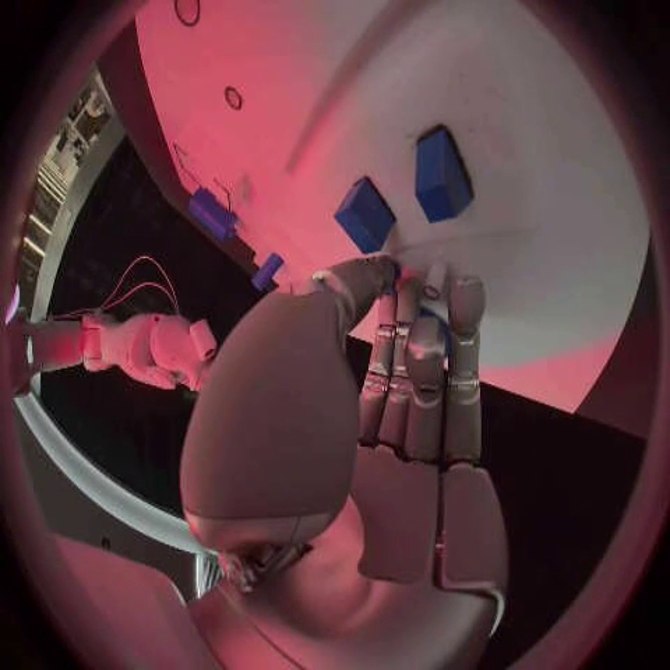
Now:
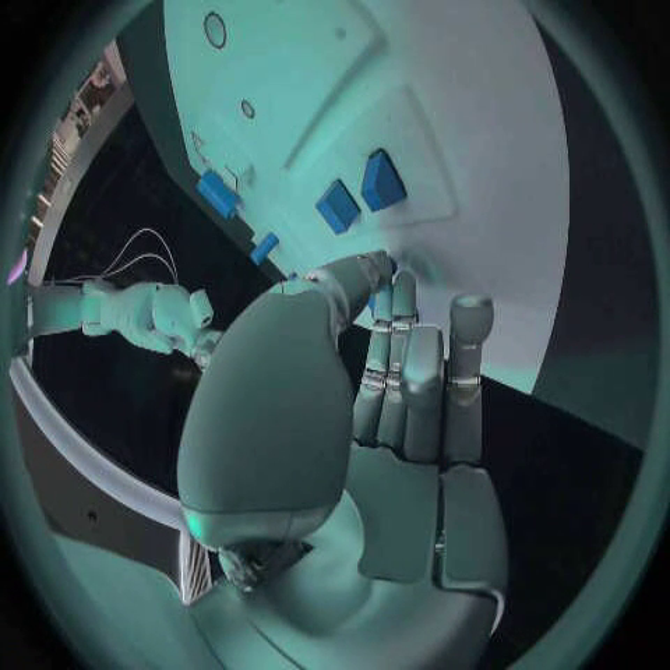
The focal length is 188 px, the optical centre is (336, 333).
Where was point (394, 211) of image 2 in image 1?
[453, 221]
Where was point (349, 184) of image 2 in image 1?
[382, 183]
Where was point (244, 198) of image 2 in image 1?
[241, 215]
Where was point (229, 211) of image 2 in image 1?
[226, 232]
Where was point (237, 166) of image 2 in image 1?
[228, 178]
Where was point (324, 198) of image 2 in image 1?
[345, 206]
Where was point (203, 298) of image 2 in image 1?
[204, 328]
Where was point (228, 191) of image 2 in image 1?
[221, 210]
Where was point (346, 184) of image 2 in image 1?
[377, 183]
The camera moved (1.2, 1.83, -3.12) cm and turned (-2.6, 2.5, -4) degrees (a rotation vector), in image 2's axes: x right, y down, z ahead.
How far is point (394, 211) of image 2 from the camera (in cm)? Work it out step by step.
Match in image 1: (453, 221)
Lens distortion: too large to triangulate
Depth by eye ≈ 9.1 cm
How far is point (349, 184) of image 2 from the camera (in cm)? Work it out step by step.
Match in image 1: (382, 183)
Lens distortion: too large to triangulate
Depth by eye ≈ 9.5 cm
